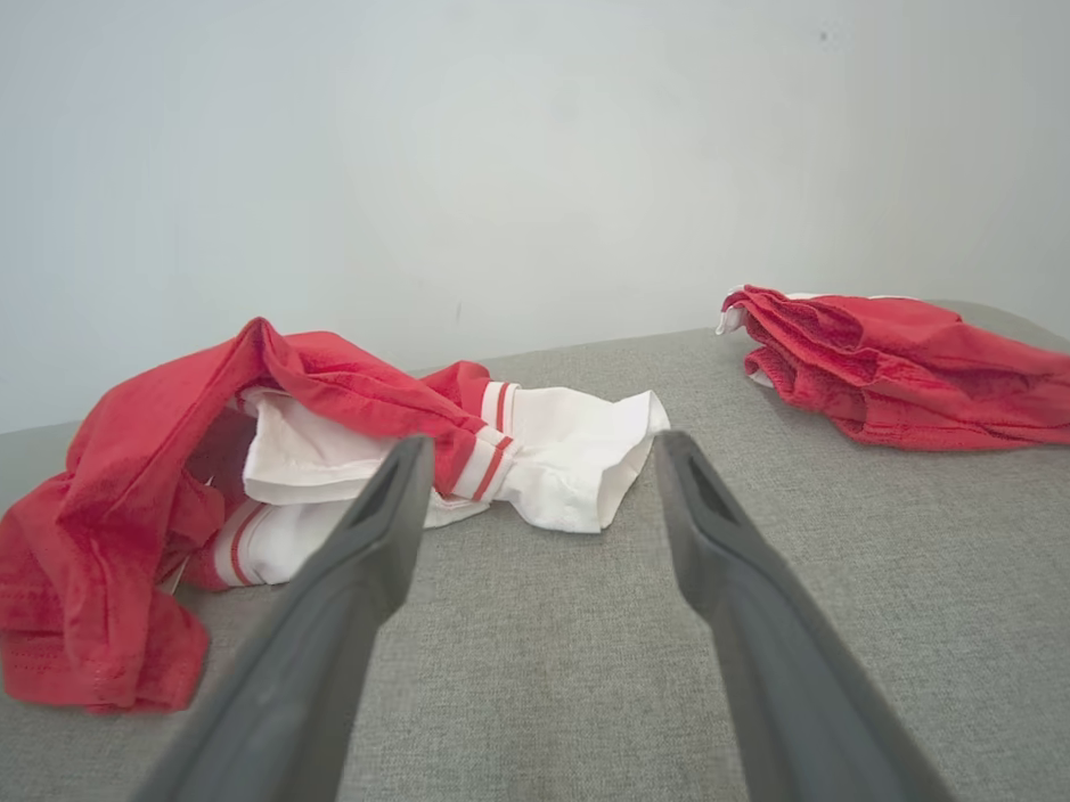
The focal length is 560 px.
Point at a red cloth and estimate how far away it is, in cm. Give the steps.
Position in the image: (924, 384)
Edges: (934, 450), (945, 310)
Size in the image = √((945 - 934)² + (450 - 310)²) = 140 px
Actual size ≈ 6.9 cm
Depth = focal length · actual size / size in the image = 560 · 6.9 / 140 = 27.6 cm
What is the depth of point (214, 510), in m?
0.237
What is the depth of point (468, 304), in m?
0.606
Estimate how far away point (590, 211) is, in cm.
55.9
